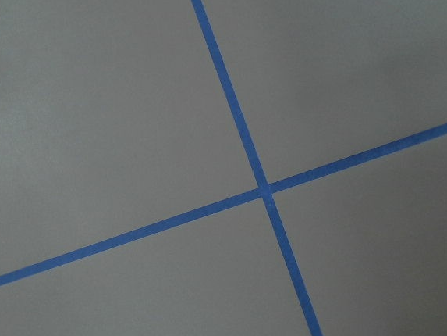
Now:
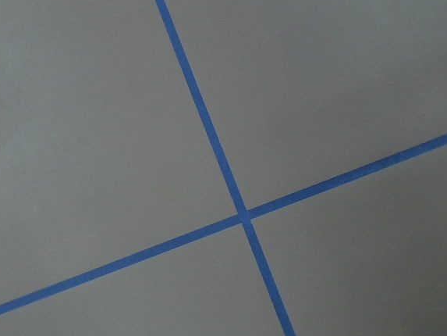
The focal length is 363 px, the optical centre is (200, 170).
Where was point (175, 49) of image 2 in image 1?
[196, 9]
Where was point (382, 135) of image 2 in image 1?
[417, 108]
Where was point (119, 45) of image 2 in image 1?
[136, 4]
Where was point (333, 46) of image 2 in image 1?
[368, 10]
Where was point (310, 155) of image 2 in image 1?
[338, 127]
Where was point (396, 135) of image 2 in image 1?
[432, 108]
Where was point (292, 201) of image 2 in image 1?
[316, 176]
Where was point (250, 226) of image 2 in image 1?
[271, 200]
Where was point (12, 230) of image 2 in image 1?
[17, 198]
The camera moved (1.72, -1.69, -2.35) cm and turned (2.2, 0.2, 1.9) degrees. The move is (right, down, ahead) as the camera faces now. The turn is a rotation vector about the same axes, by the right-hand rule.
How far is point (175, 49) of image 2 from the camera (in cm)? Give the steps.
Match in image 1: (196, 9)
Lens distortion: small
Corrected for the turn = (196, 9) rotated by (-2.2, -0.2, -1.9) degrees = (190, 26)
Parallax in y = 26 − 49 = -23 px
Pixels from centre = 26 − 170 = -144 px
Depth = (focal length × move down − pixels from centre × move ahead) / parallax = (363 × (-1.69) − (-144) × (-2.35)) / (-23) = (-613.47 − 338.4) / (-23) = -951.87 / (-23) = 41.4 cm
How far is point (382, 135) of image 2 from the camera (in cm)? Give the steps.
Match in image 1: (417, 108)
Lens distortion: small
Corrected for the turn = (417, 108) rotated by (-2.2, -0.2, -1.9) degrees = (412, 115)
Parallax in x = 412 − 382 = 30 px
Pixels from centre = 412 − 200 = 212 px
Depth = (focal length × move right − pixels from centre × move ahead) / parallax = (363 × 1.72 − 212 × (-2.35)) / 30 = (624.36 − (-498.2)) / 30 = 1122.56 / 30 = 37.4 cm
